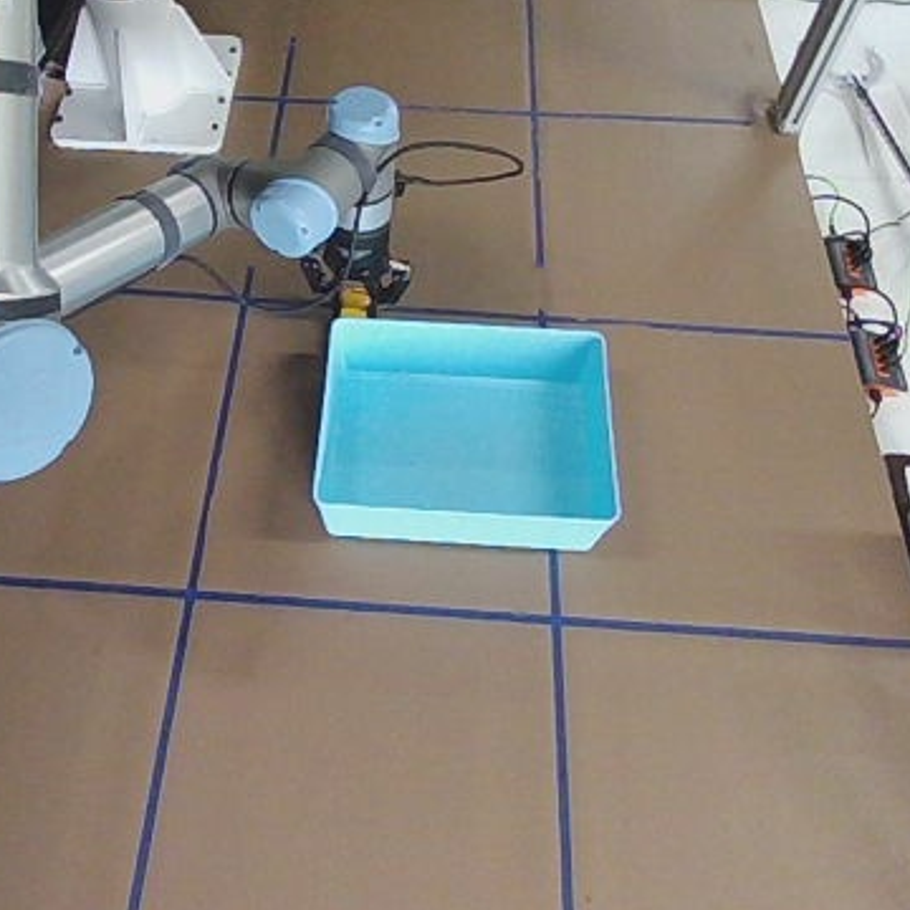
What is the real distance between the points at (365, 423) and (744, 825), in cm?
56.8
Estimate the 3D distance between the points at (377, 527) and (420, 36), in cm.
89.9
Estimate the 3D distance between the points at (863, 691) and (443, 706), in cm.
43.4
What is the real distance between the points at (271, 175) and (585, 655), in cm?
59.7
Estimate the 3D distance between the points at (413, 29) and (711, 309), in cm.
70.3
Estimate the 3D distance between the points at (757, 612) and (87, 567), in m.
0.736
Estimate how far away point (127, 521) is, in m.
1.071
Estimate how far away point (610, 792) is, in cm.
91.2
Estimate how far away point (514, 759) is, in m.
0.928
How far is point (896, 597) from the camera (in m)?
1.023
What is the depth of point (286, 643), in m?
0.993
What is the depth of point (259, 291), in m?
1.262
